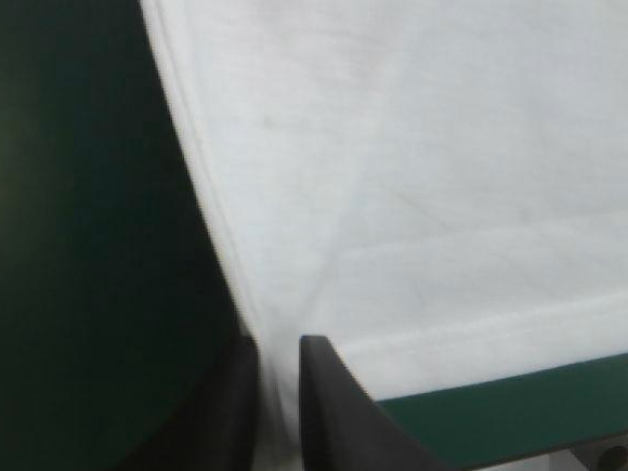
- Based on the wrist camera, what up or down move of the end effector aligns it with the T-shirt located at (410,183) (cm)?
- up by 3.0 cm
- Compared with the jaws, is the T-shirt located at (410,183) on the left or the right?
- right
- how much further does the gripper need to advance to be level with the T-shirt located at (410,183)
Use cm.
- 5.0 cm
